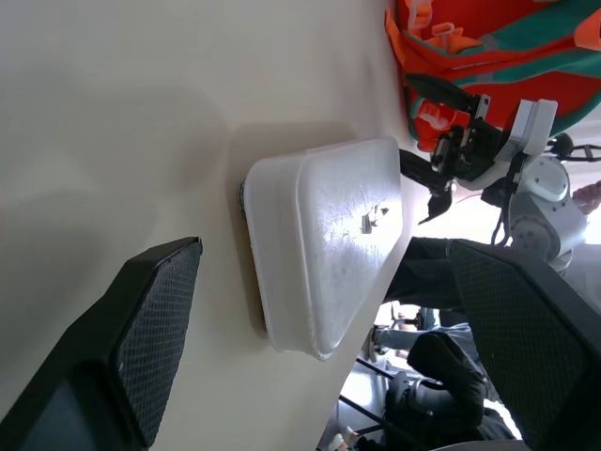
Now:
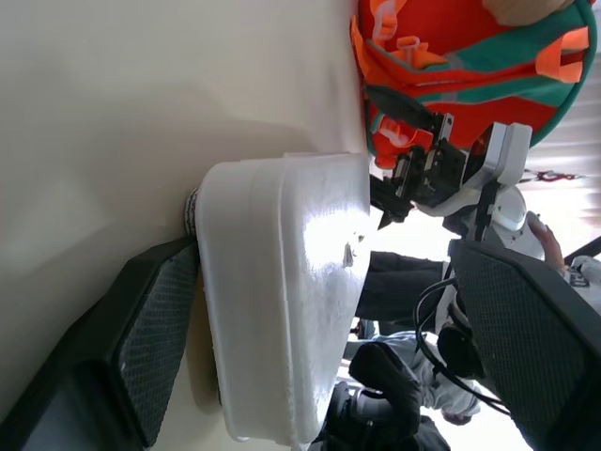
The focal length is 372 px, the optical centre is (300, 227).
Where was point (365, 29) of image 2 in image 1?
[401, 20]
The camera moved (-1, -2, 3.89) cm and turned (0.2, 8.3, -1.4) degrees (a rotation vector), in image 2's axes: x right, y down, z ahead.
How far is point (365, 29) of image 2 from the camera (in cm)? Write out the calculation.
In image 1: (401, 20)
Lens distortion: small
Corrected for the turn = (401, 20) rotated by (-0.2, -8.3, 1.4) degrees = (350, 29)
Disparity in x = 350 - 365 = -15 px
Pixels from centre = 350 - 300 = 50 px
Depth = (focal length * move right - pixels from centre * move ahead) / disparity = (372 * (-1) - 50 * 3.89) / (-15) = (-372 - 194.5) / (-15) = -566.5 / (-15) = 37.8 cm
